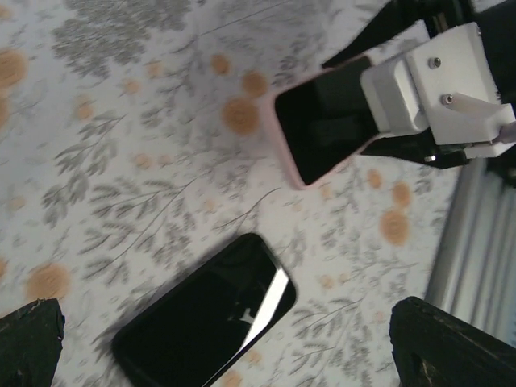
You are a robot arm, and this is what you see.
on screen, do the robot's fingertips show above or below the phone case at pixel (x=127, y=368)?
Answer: above
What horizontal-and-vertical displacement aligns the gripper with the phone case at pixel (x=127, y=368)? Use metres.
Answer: 0.069 metres left; 0.150 metres down
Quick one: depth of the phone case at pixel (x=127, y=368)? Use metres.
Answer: approximately 0.251 metres
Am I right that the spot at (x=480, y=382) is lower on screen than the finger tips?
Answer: yes
